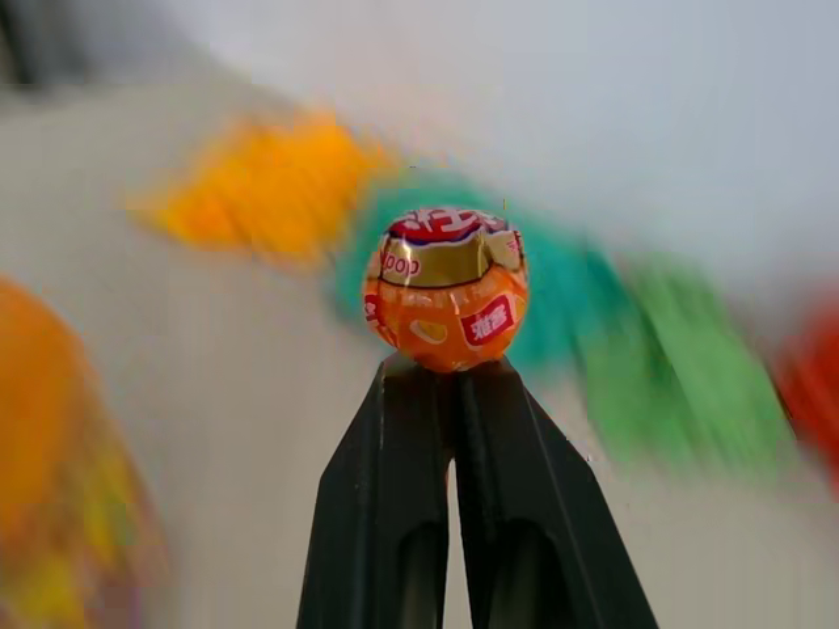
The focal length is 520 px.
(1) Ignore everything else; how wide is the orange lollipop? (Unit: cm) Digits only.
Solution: 2.4
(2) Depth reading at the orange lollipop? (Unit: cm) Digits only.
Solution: 7.1
